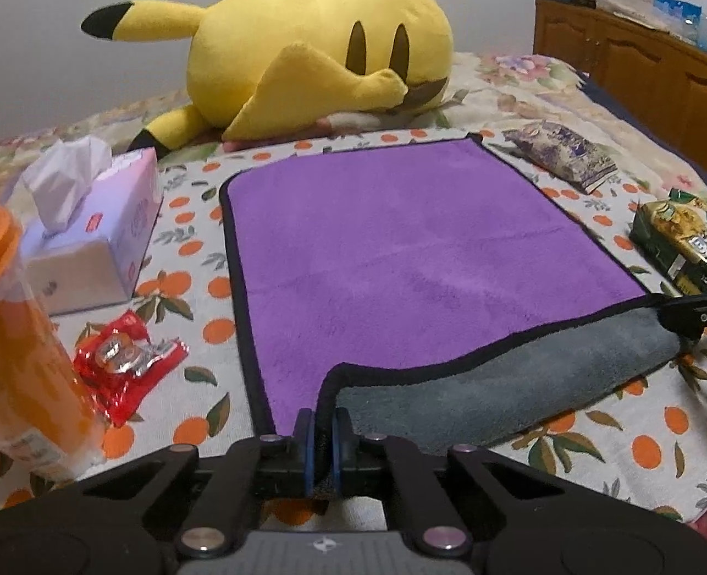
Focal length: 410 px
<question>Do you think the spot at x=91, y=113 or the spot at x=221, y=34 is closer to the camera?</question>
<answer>spot at x=221, y=34</answer>
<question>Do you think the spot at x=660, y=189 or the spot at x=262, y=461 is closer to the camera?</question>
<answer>spot at x=262, y=461</answer>
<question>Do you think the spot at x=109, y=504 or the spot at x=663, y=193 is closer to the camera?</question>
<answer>spot at x=109, y=504</answer>
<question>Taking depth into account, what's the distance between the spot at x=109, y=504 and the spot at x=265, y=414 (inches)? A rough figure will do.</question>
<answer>5</answer>
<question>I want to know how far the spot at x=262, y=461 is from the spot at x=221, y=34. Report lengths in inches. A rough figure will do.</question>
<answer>20</answer>
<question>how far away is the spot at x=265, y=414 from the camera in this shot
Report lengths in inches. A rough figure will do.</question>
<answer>7</answer>
